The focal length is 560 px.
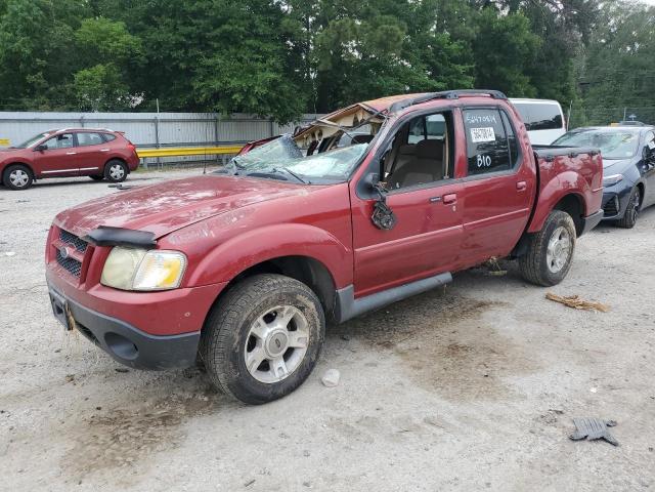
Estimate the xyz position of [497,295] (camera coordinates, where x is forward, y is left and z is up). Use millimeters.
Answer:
(5551, -1678, -489)

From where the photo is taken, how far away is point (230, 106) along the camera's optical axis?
75.1 ft

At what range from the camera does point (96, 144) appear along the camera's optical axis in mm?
15000

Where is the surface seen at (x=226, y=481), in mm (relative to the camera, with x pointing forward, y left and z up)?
(2742, 490, -1142)

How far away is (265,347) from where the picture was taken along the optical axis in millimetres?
3357

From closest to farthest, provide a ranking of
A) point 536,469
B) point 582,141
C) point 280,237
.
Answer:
1. point 536,469
2. point 280,237
3. point 582,141

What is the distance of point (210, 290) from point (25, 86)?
84.9 feet

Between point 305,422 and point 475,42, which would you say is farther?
point 475,42

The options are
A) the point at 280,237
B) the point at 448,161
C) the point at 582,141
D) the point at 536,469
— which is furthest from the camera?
the point at 582,141

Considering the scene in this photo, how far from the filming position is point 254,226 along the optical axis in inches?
128

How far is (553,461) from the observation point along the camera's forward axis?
9.48 ft

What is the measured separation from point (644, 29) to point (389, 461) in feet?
228

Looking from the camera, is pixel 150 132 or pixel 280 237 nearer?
pixel 280 237

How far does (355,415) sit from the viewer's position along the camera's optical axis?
131 inches

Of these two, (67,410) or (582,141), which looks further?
(582,141)

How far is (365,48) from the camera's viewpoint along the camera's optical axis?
2353 cm

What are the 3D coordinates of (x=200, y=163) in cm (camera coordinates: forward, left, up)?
(2300, 520, 336)

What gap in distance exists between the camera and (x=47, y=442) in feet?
10.1

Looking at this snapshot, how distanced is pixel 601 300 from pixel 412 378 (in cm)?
265

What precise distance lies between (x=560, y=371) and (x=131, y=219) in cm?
299

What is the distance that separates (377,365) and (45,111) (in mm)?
22330

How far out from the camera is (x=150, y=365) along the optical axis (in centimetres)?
306

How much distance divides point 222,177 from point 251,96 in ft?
60.7
